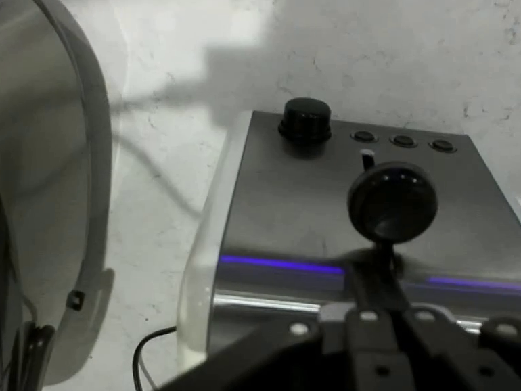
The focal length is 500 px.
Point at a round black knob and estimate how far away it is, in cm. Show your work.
Location: (303, 127)
Edge pixels: (281, 121), (329, 121)
Size in pixels = 329 - 281 = 48 px
True size ≈ 2.6 cm
Distance = focal length * true size / size in pixels = 500 * 2.6 / 48 = 27.1 cm
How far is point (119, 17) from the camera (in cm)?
29.1
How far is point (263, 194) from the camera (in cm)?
22.3
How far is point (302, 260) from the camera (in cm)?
18.8
